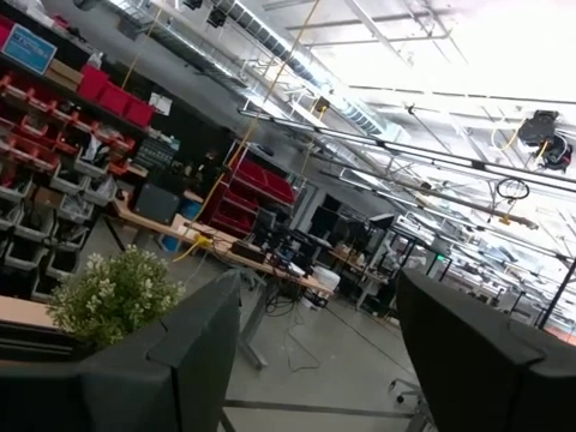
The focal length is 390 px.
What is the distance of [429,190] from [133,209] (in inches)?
160.75

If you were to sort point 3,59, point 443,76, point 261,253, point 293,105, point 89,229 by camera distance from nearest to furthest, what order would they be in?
point 3,59
point 89,229
point 261,253
point 443,76
point 293,105

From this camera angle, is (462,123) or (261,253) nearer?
(261,253)

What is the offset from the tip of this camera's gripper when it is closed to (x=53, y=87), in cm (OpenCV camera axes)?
(-111.6, -62.7, 166.5)

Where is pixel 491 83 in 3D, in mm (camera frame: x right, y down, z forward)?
(1858, -1214, 3556)

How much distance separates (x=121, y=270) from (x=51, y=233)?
171.7 cm

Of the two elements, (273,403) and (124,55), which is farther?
(124,55)

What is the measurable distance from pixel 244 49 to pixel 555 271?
4.495 metres

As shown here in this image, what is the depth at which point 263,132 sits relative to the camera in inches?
202.21

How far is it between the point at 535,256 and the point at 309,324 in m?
2.896

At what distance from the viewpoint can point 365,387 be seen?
10.715ft

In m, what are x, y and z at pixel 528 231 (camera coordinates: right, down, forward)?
(2.920, 0.184, 4.727)

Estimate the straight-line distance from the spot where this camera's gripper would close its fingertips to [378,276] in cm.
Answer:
524.9

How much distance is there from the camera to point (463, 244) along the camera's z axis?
4.998 metres

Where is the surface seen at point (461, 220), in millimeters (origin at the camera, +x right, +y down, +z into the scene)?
(2243, 56, 5045)

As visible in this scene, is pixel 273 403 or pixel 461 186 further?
pixel 461 186

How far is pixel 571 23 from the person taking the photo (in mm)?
2548

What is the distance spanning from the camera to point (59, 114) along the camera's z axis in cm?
182.4

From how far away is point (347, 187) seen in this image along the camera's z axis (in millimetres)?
5360

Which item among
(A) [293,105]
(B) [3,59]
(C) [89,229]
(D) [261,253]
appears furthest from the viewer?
(A) [293,105]

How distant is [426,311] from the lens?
0.285ft

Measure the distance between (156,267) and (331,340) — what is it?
366.4cm

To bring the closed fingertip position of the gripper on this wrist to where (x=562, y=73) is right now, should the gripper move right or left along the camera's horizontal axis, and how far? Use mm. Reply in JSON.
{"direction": "right", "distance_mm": 2103}

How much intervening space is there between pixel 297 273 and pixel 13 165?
183.7 cm

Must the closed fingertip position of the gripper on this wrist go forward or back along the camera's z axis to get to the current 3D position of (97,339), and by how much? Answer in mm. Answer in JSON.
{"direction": "forward", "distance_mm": 388}

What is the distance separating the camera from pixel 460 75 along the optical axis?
366.4 cm

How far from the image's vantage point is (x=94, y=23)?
4.018m
